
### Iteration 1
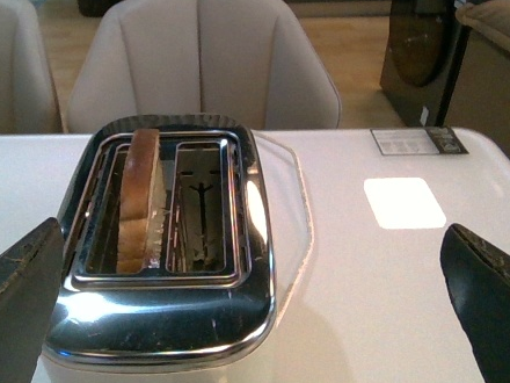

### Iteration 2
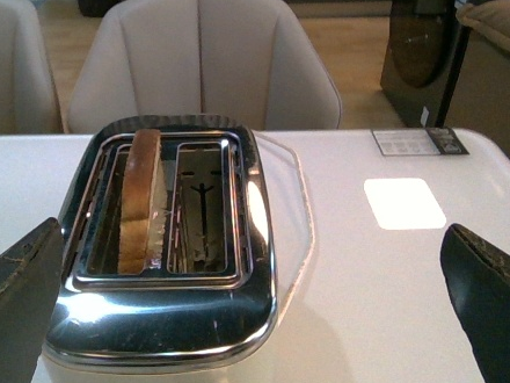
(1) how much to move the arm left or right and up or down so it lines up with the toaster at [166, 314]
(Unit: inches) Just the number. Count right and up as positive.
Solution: [-1.4, -6.0]
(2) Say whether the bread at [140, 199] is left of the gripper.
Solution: Yes.
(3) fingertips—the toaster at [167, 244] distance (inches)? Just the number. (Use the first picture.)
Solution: 8.6
